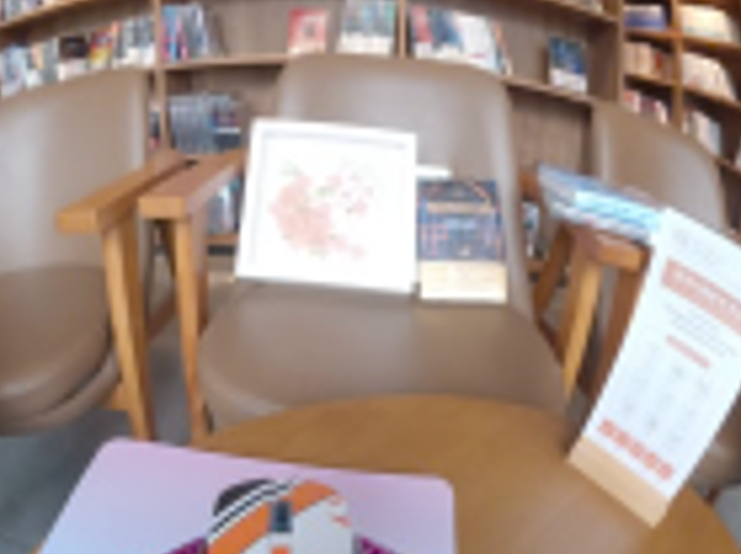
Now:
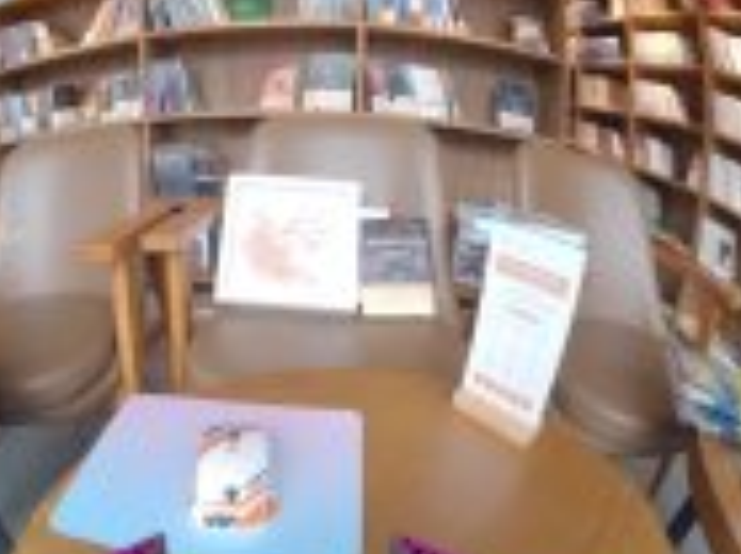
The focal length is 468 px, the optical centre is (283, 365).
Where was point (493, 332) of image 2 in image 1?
[640, 370]
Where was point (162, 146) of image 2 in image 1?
[179, 96]
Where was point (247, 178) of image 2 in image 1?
[277, 125]
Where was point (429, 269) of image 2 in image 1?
[499, 243]
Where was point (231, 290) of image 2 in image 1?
[257, 262]
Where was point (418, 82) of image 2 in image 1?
[465, 31]
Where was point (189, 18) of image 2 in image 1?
out of view
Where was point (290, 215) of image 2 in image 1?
[330, 171]
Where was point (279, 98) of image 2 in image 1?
[310, 44]
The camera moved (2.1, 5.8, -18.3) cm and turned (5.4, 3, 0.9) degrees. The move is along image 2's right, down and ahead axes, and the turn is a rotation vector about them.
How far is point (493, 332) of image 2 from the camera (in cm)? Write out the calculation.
Same point in image 1: (640, 370)
Lens distortion: too large to triangulate
Depth ≈ 45.4 cm
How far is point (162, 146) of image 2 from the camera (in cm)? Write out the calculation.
Same point in image 1: (179, 96)
Lens distortion: too large to triangulate
Depth ≈ 178.1 cm
